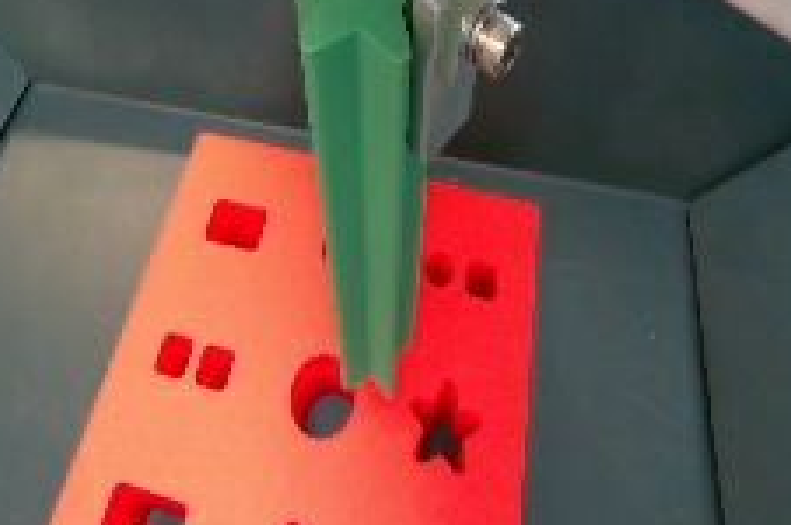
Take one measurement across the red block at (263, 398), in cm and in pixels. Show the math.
Real size ≈ 23.6 cm
Opposite edges: (102, 389), (528, 414)
Size in the image = √((528 - 102)² + (414 - 389)²) = 427 px
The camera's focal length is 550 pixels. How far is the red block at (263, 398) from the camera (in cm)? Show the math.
Depth = focal length × real size / size in the image = 550 × 23.6 / 427 = 30.4 cm
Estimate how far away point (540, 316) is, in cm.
36.8
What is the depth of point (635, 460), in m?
0.327
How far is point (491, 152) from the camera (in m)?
0.413
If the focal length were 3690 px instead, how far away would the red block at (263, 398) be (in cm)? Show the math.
Depth = focal length × real size / size in the image = 3690 × 23.6 / 427 = 203.9 cm
